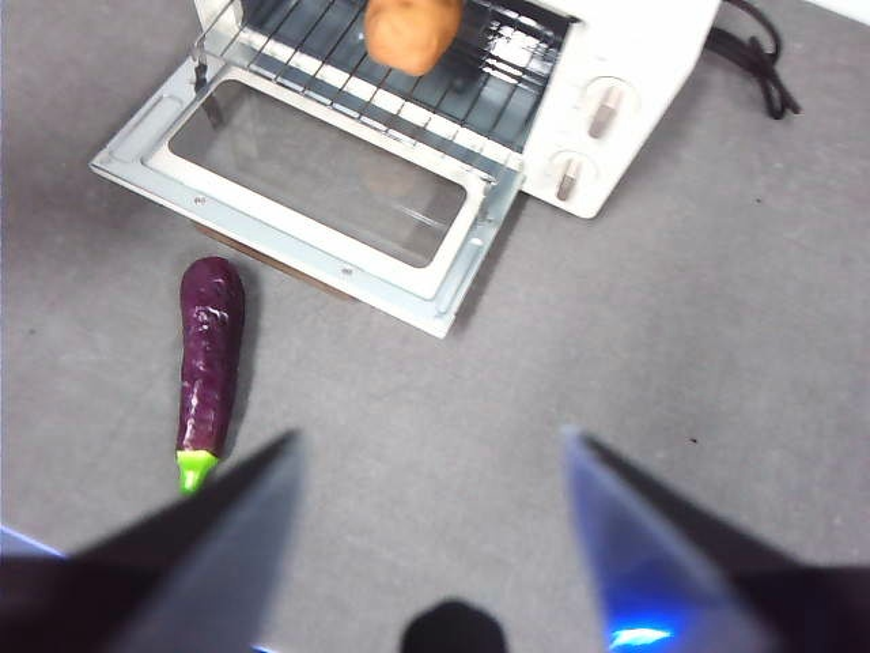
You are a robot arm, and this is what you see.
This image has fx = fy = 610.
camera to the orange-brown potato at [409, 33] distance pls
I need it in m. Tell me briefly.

From the lens, the orange-brown potato at [409, 33] is about 0.422 m away.

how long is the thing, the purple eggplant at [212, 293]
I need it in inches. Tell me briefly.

The longest measurement of the purple eggplant at [212, 293] is around 6.0 in.

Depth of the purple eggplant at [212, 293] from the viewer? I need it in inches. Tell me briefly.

From the lens, the purple eggplant at [212, 293] is about 17.4 in away.

